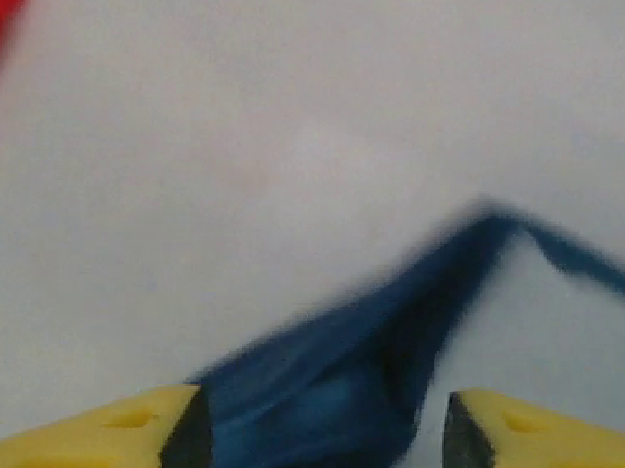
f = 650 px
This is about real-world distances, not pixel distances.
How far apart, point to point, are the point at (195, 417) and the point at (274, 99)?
about 0.278 metres
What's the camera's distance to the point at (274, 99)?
about 0.348 metres
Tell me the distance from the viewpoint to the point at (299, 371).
about 0.290 metres
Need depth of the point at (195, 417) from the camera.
about 0.087 metres
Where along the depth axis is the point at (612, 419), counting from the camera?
about 0.263 metres
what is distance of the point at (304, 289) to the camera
about 0.321 metres
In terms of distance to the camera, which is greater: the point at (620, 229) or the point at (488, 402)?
the point at (620, 229)
